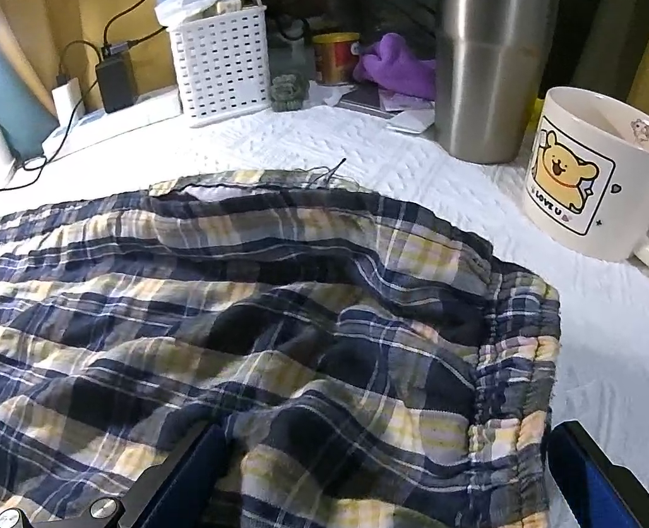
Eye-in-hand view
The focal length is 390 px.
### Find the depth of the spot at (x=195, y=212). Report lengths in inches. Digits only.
6.1

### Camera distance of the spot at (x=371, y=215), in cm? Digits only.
12.4

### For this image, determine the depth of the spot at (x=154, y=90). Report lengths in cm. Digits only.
43.5

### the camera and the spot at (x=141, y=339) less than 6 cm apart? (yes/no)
No.

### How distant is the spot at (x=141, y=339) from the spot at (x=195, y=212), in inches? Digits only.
2.2

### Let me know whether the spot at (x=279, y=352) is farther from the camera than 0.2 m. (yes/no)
No.

